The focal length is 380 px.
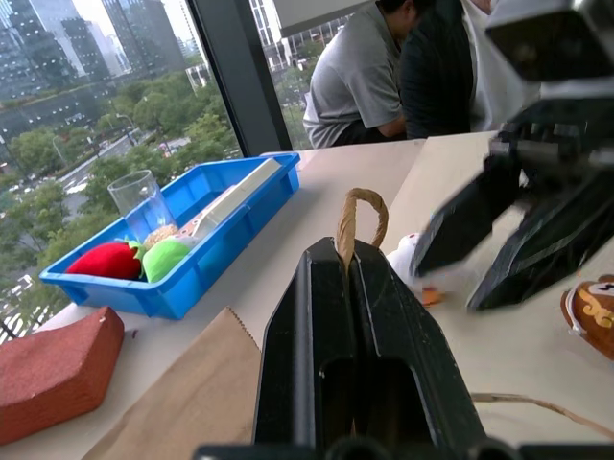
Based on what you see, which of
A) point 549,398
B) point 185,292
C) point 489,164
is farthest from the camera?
point 185,292

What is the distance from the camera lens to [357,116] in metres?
1.090

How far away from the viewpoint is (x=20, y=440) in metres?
0.337

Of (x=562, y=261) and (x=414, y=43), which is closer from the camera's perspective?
(x=562, y=261)

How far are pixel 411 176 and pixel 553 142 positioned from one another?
434 millimetres

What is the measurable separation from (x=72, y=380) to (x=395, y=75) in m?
0.982

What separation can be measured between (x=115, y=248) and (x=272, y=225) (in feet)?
0.715

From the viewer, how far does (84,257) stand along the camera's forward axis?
0.525 metres

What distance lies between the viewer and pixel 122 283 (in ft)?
1.411

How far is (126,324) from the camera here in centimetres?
44.7

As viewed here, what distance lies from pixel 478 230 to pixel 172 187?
60.7cm

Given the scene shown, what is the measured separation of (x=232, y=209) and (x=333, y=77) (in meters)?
0.690

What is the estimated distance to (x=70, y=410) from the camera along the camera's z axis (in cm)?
34.0

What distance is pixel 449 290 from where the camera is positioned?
340 mm

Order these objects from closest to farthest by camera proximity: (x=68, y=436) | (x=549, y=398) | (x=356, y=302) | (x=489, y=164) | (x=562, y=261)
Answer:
(x=356, y=302), (x=562, y=261), (x=489, y=164), (x=549, y=398), (x=68, y=436)

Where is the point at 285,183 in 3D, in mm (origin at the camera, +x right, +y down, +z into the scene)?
(-36, -78, 610)

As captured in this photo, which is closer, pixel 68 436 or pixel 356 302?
pixel 356 302

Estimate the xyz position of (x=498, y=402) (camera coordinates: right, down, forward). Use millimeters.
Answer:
(124, 112, 247)

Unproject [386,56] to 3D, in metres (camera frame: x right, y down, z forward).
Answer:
(0.205, -0.466, 0.997)

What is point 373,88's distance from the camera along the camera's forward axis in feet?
3.310

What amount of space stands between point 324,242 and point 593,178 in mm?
113

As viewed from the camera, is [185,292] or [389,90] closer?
[185,292]

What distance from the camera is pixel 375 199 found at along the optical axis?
0.366ft
